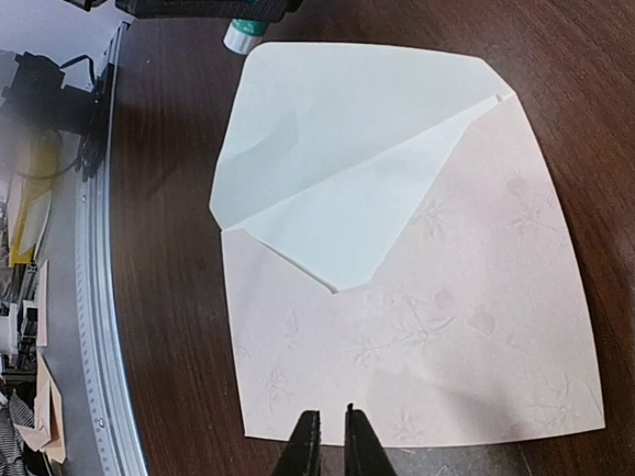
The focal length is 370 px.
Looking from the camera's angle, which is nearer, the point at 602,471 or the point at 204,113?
the point at 602,471

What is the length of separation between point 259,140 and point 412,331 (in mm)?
103

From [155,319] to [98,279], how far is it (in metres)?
0.154

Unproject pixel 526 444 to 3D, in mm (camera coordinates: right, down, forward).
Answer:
(66, 66, 93)

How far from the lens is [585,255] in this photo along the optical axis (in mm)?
91

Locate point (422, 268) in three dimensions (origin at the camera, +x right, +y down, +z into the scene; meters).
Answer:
(0.037, 0.011, 0.126)

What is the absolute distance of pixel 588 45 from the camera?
93 millimetres

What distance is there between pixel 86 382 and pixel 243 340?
1.007ft

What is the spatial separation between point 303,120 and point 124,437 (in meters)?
0.312

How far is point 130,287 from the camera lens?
0.942 feet

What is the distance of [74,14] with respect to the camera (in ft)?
1.544

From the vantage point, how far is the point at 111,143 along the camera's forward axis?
0.392 m

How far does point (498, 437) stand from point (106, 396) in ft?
1.154

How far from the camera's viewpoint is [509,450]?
96 mm

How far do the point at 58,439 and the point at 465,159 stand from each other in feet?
2.248

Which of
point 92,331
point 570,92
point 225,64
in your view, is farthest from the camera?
point 92,331

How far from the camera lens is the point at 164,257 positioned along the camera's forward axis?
0.251 m

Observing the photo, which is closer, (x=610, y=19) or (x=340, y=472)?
(x=610, y=19)

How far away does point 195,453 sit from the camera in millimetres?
202

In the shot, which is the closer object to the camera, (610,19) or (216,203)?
(610,19)

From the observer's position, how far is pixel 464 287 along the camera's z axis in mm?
116

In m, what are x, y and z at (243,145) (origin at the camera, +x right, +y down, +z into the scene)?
(-0.034, -0.042, 0.165)

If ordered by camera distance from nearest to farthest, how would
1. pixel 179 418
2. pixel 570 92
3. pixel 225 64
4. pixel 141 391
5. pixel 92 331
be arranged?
pixel 570 92
pixel 179 418
pixel 225 64
pixel 141 391
pixel 92 331
